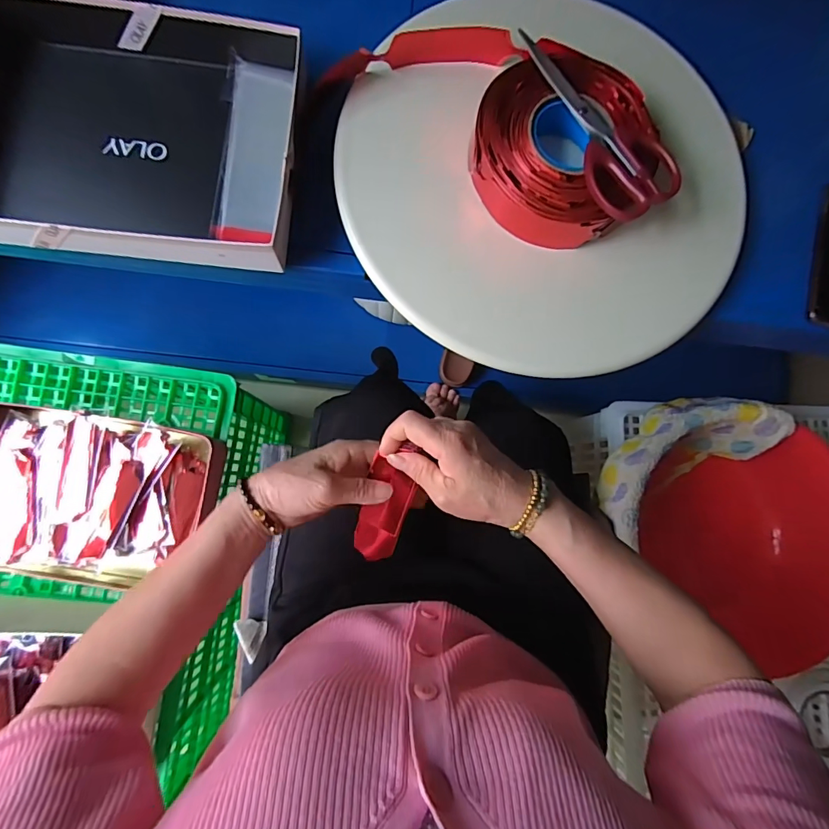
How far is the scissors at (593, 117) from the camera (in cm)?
39.7
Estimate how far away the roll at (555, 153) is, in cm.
41.6
